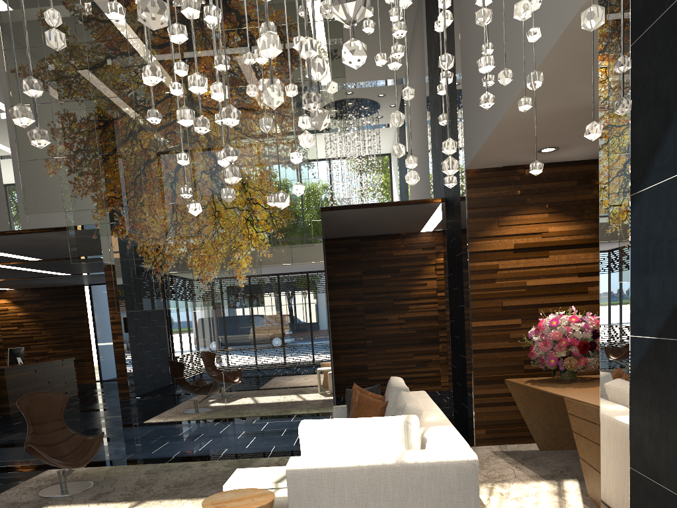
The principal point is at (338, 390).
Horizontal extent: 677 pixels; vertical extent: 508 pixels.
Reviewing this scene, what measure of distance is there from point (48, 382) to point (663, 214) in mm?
12668

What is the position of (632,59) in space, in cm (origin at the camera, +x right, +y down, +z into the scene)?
(113, -127, 219)

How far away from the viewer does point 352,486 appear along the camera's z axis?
3.05 metres

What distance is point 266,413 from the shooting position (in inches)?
292

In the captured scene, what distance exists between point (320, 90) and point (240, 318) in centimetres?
292

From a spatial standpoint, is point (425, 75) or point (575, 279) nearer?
point (575, 279)

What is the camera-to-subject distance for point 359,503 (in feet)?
10.0

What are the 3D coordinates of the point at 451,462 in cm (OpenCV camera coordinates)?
(60, 38, 301)

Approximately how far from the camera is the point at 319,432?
325 centimetres

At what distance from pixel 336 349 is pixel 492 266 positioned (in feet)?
15.8

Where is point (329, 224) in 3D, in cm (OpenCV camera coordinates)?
(-13, -246, 843)

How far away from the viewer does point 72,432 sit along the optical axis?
5.53 m

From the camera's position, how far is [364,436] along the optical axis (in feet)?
10.6

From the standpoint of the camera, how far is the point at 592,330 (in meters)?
4.86

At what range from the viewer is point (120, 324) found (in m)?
7.35

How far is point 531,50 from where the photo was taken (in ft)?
11.1

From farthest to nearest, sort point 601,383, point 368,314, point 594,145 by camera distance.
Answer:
point 368,314 > point 594,145 > point 601,383

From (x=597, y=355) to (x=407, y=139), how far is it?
11.9 ft

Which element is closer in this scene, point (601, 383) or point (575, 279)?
point (601, 383)

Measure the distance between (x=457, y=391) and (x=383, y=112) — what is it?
3489 millimetres

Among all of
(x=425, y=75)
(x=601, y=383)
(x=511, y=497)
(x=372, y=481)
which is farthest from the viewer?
(x=425, y=75)

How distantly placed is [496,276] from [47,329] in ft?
47.7

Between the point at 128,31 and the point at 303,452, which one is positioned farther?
the point at 128,31
